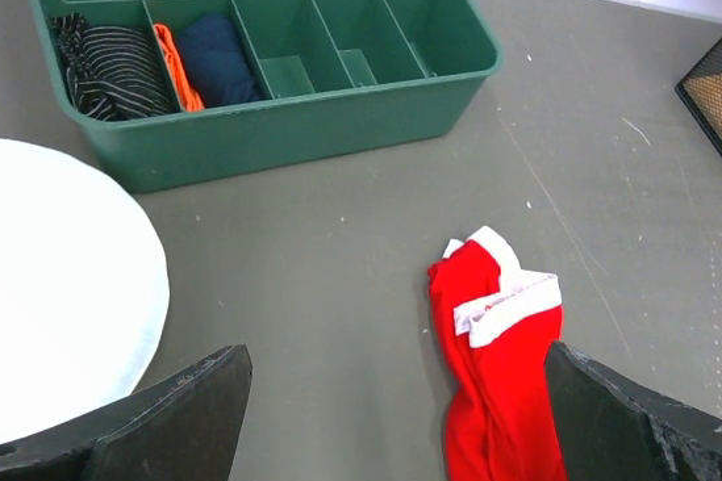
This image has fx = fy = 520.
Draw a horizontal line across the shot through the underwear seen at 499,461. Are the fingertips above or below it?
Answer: above
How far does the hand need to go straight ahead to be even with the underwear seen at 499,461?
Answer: 4.6cm
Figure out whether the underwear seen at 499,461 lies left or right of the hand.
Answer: right
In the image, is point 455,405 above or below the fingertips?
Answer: below
